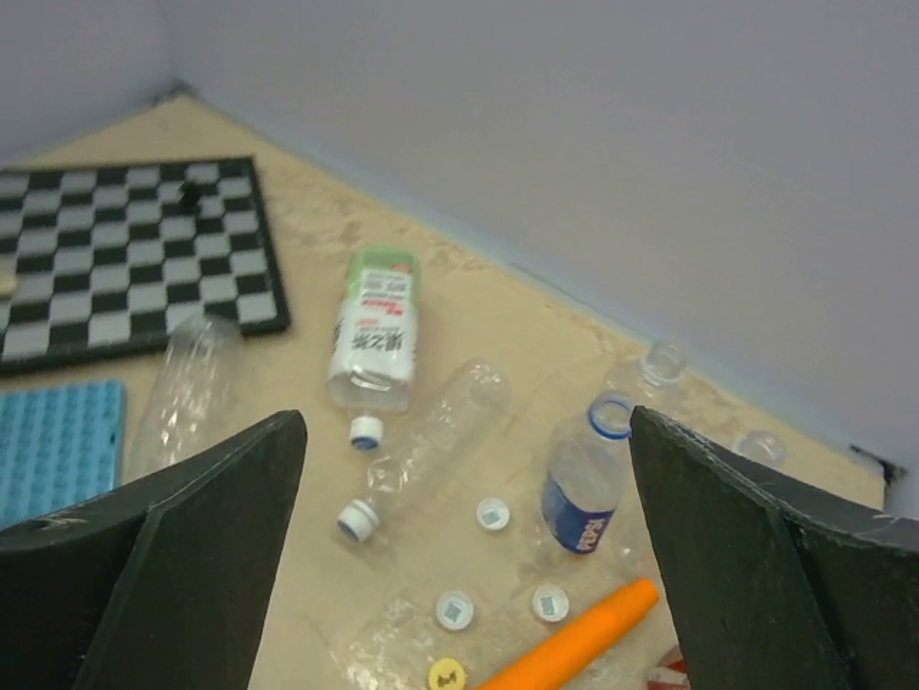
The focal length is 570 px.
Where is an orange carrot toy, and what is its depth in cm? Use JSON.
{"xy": [553, 661], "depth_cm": 43.0}
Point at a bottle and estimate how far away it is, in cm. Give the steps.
Position in the image: (474, 398)
Endpoints: (346, 533), (500, 372)
Size in pixels = sqrt((500 - 346)**2 + (533 - 372)**2) = 223 px
Real size ~ 20.9 cm
Distance = focal length * real size / size in pixels = 570 * 20.9 / 223 = 53.4 cm
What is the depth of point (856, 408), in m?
0.638
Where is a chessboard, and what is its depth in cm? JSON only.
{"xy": [117, 252], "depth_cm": 62.6}
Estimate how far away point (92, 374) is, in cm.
54.9
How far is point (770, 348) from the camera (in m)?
0.648
